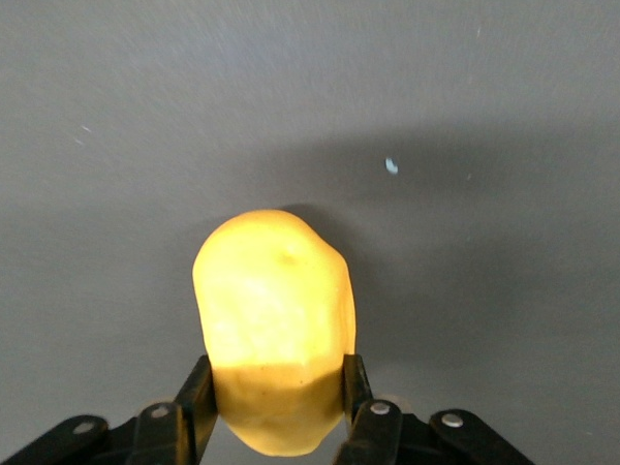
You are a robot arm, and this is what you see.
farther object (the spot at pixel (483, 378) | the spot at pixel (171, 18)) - The spot at pixel (483, 378)
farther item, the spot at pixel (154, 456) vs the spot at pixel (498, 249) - The spot at pixel (498, 249)
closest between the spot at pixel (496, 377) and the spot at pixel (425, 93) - The spot at pixel (425, 93)
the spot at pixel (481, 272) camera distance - 18.7 cm
